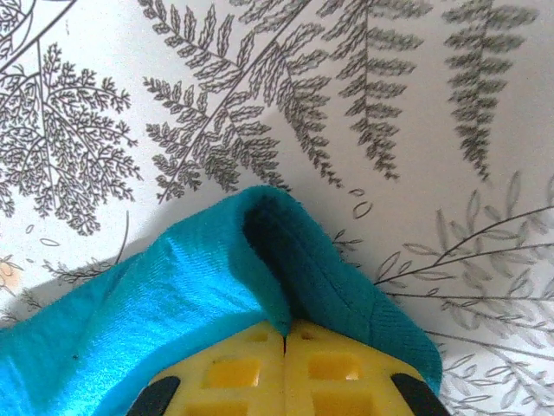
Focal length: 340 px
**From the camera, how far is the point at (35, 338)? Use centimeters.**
Roughly 11.9 centimeters from the viewpoint.

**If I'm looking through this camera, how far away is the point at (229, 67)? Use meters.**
0.080 meters from the camera.

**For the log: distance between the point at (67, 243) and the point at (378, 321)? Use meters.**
Around 0.107 meters.

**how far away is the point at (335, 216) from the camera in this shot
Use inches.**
The depth is 3.3 inches.

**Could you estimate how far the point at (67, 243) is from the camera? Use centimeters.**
11.8 centimeters or so.

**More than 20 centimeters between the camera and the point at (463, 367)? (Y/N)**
N.

